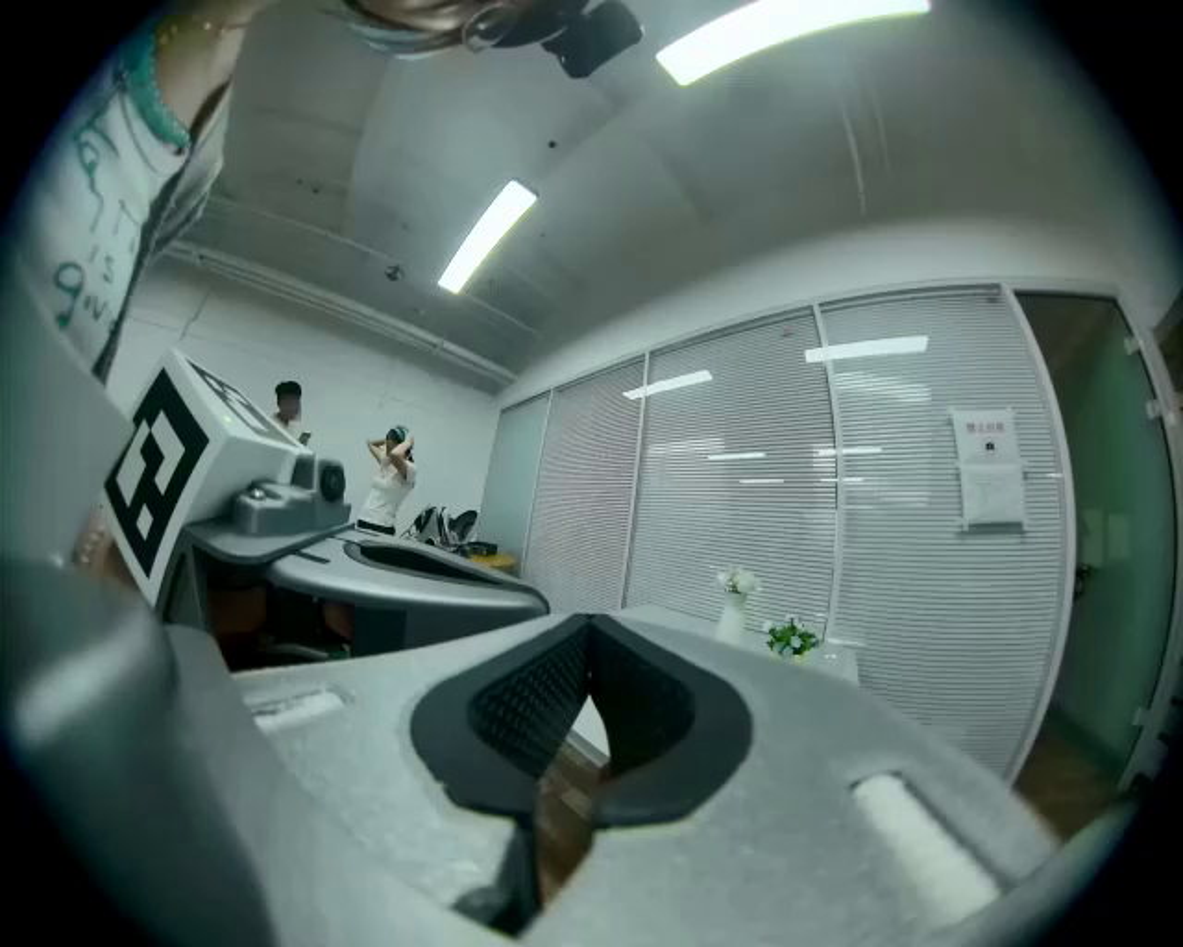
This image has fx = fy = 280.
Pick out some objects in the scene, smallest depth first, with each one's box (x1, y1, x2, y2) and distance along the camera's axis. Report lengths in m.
green potted plant: [763, 616, 819, 664]; 0.658 m
white flower vase: [715, 592, 747, 646]; 0.775 m
black chair: [401, 507, 440, 542]; 2.064 m
yellow stool: [470, 553, 518, 575]; 2.167 m
black chair: [447, 510, 479, 546]; 2.317 m

